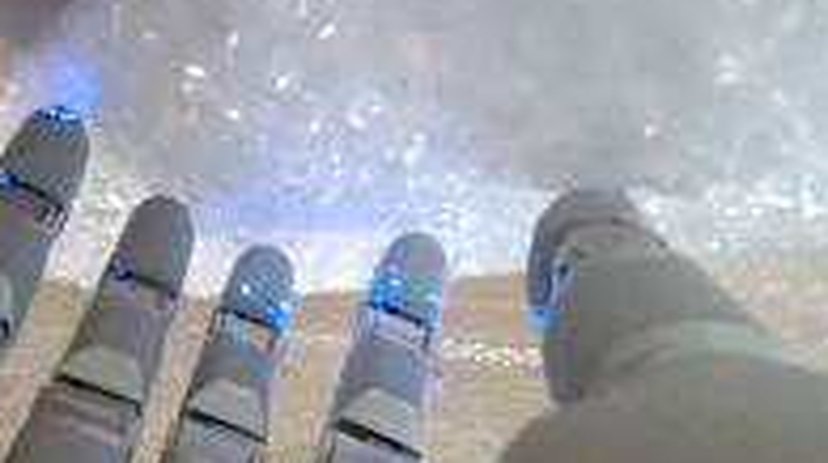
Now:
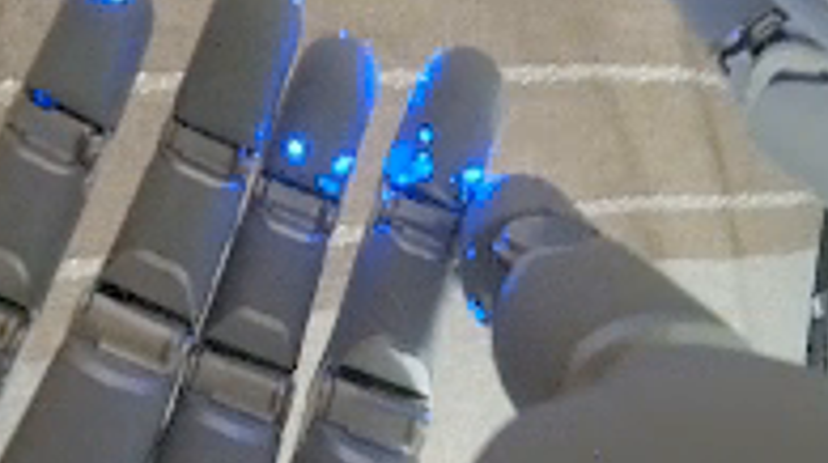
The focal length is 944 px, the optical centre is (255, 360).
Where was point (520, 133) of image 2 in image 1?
out of view
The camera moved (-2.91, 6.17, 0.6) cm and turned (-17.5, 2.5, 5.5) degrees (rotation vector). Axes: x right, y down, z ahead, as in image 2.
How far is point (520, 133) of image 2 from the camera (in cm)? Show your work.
Same point in image 1: out of view, so can't triangulate
Depth ≈ 80.1 cm
